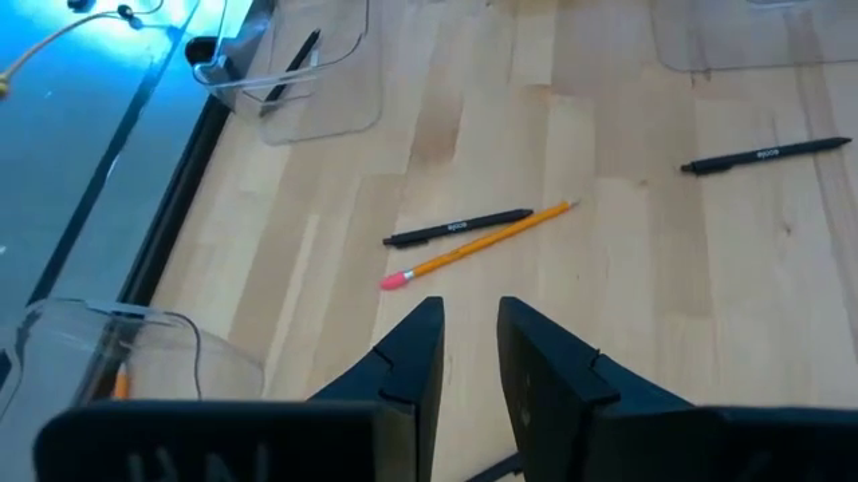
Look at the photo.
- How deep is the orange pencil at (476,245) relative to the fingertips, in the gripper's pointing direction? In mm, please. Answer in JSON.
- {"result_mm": 283}
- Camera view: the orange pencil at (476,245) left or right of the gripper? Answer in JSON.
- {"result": "right"}
